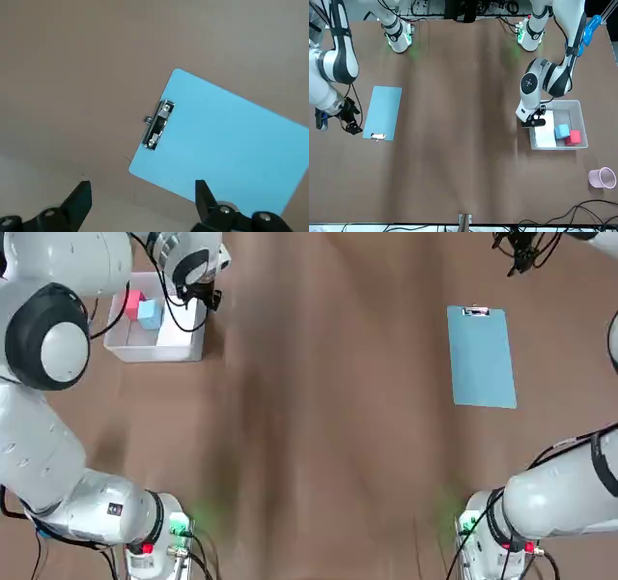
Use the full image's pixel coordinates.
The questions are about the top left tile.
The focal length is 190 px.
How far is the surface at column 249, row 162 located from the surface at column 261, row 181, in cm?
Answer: 4.5 cm
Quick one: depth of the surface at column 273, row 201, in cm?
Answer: 35.1 cm
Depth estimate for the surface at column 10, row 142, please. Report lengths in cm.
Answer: 36.9 cm
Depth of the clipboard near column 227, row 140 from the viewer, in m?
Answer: 0.347 m
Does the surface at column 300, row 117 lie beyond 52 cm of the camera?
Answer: no
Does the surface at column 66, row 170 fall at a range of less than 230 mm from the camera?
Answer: no
